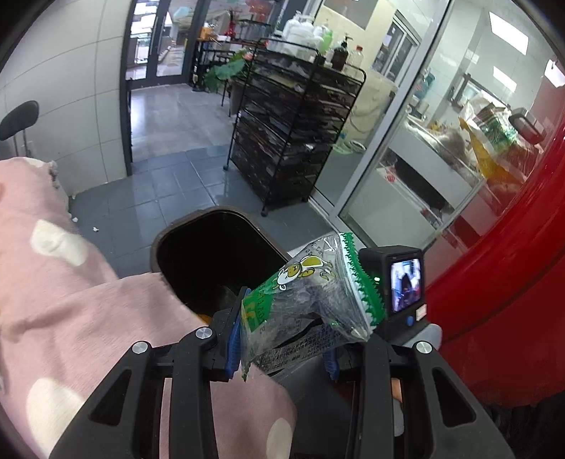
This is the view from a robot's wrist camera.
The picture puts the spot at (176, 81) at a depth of 308.3 centimetres.
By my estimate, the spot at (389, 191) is 101.6 centimetres from the camera.
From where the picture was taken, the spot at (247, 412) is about 12.3 centimetres away.
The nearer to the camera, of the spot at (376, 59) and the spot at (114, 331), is the spot at (114, 331).
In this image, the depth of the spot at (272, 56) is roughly 80.3 centimetres.
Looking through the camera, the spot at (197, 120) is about 215.9 centimetres away.
